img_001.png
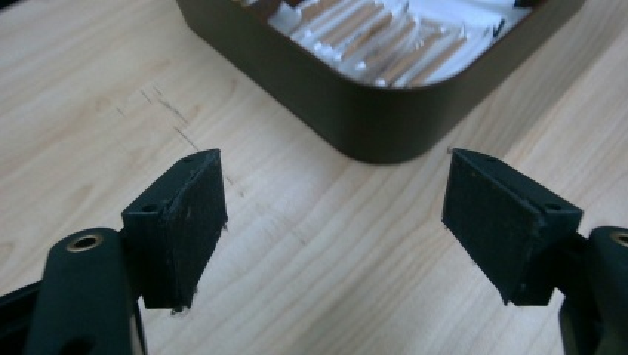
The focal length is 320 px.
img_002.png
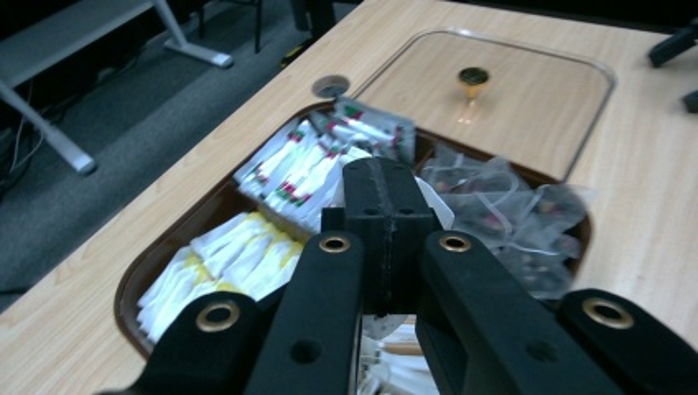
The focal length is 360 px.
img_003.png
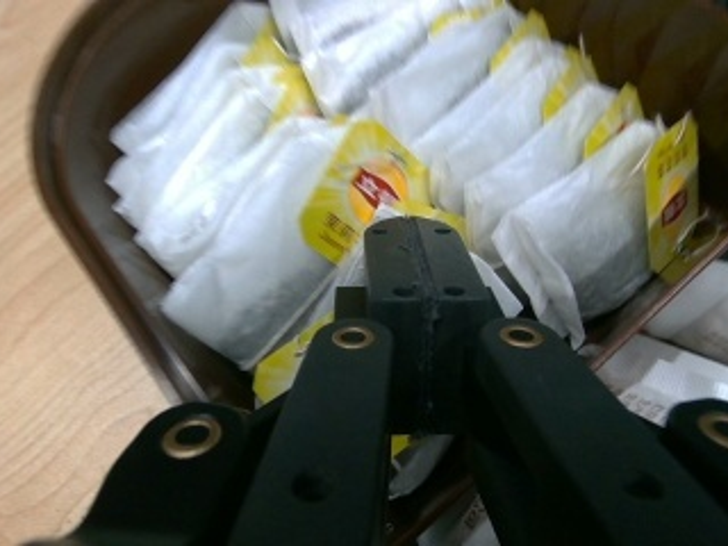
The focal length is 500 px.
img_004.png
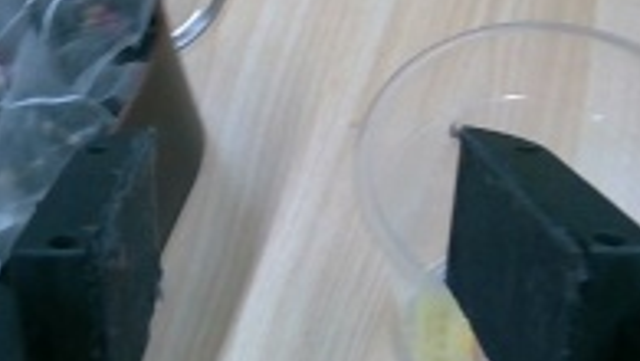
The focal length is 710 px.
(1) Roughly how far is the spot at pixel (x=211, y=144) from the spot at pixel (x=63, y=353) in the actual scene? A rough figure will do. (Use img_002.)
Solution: 244 millimetres
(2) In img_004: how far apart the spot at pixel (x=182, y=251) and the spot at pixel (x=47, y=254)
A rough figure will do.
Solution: 169 millimetres
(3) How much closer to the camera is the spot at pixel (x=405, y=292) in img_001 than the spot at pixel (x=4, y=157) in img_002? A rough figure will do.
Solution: 1421 millimetres
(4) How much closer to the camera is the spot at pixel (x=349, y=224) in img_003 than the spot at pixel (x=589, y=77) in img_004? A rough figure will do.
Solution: 165 millimetres
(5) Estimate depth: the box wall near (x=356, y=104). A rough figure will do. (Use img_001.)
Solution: 150 millimetres
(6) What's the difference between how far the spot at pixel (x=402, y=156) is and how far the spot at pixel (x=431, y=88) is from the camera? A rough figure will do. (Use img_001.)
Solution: 44 millimetres
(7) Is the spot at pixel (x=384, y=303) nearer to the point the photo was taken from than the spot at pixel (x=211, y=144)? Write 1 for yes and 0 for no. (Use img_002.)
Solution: 1
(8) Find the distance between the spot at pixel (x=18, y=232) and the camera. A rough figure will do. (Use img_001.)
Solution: 187 millimetres
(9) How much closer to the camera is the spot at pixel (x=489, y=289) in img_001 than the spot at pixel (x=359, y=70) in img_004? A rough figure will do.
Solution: 127 millimetres
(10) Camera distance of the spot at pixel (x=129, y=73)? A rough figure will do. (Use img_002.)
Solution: 1907 millimetres
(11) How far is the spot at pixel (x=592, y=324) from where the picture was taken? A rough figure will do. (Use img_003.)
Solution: 117 millimetres
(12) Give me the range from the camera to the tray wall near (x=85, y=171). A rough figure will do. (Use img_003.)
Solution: 110 millimetres
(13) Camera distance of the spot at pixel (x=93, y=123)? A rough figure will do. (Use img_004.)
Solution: 198 millimetres
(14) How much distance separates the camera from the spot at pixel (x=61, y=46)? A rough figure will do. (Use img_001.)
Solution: 270 millimetres
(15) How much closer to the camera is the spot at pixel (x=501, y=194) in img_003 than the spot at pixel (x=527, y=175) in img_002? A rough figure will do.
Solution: 146 millimetres
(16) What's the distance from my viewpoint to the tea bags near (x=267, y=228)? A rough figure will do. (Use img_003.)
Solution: 108 millimetres
